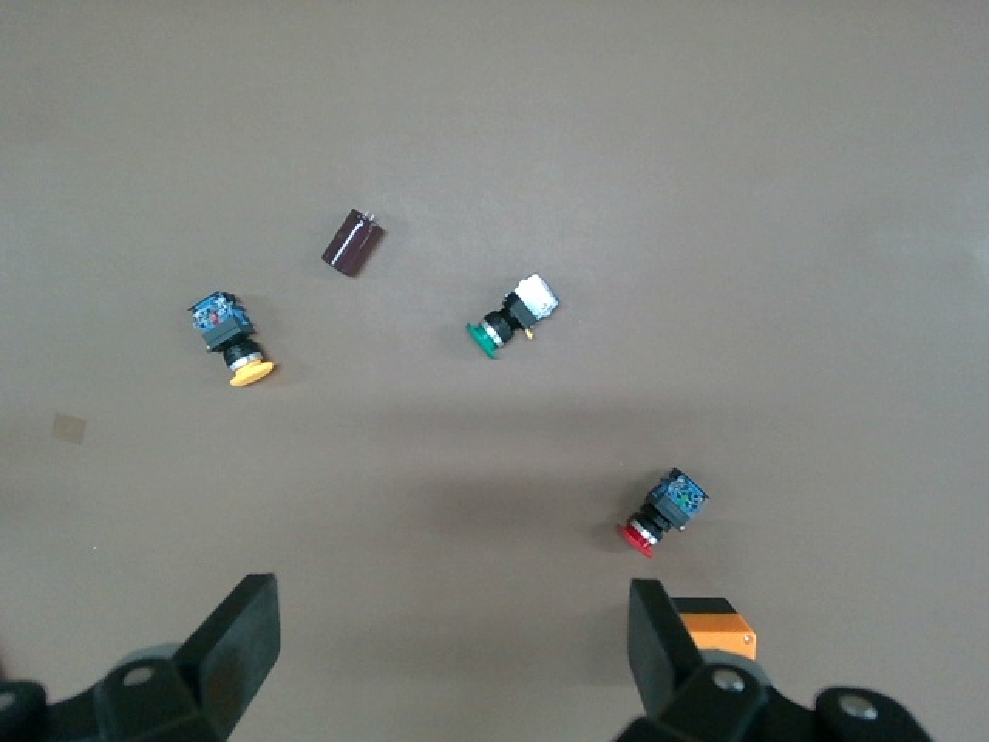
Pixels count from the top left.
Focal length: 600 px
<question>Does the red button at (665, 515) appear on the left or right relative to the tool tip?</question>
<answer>Right.</answer>
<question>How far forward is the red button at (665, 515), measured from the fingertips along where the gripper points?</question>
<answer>13.8 inches.</answer>
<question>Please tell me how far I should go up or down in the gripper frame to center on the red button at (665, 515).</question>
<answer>Down 4.2 inches.</answer>
